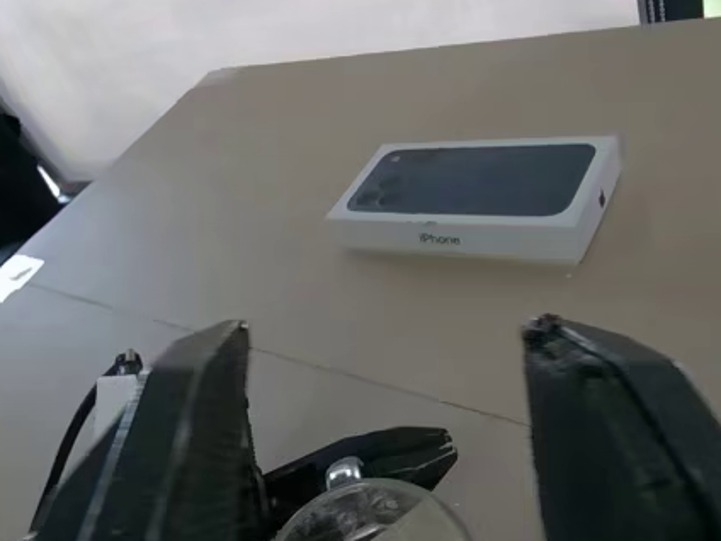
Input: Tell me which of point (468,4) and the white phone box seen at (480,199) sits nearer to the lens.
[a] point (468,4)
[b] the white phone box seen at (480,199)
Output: b
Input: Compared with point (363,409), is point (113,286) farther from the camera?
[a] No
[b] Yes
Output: b
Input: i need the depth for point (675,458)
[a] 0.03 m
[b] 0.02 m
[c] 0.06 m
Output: c
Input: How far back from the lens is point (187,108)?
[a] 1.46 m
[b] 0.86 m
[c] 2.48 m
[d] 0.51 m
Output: b
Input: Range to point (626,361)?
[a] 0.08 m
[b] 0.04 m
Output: a
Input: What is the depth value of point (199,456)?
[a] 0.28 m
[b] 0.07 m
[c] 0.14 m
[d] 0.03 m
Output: b
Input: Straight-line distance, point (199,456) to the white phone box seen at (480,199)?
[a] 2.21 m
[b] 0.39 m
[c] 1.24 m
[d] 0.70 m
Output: b
